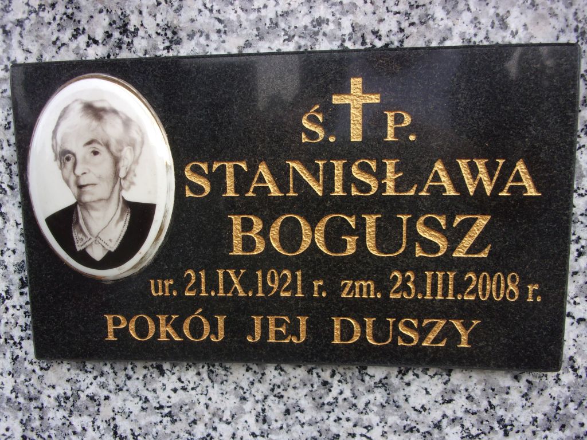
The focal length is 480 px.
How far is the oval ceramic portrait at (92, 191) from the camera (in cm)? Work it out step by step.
Edges: (101, 74), (101, 280)
Actual span ≈ 14.9 cm
Apparent span = 280 - 74 = 206 px
Depth = focal length × actual span / apparent span = 480 × 14.9 / 206 = 34.7 cm
